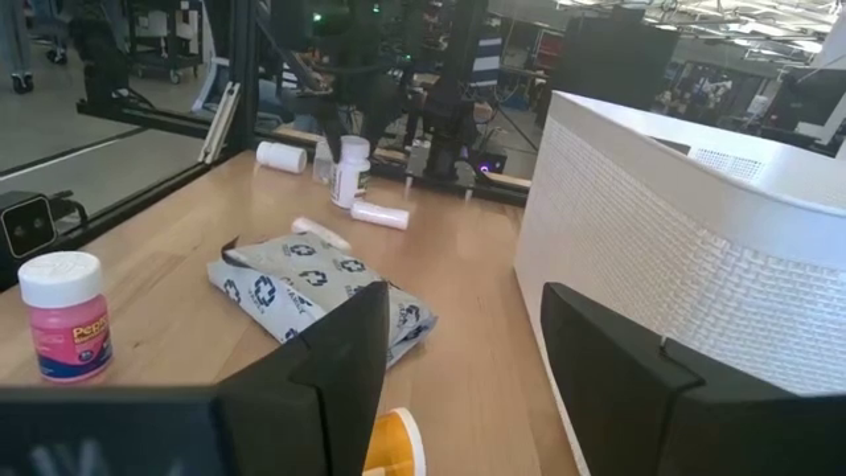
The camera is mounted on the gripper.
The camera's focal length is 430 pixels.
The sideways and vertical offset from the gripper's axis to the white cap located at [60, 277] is 22.4 cm left and 5.4 cm down.
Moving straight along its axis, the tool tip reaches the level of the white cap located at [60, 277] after 13.1 cm.
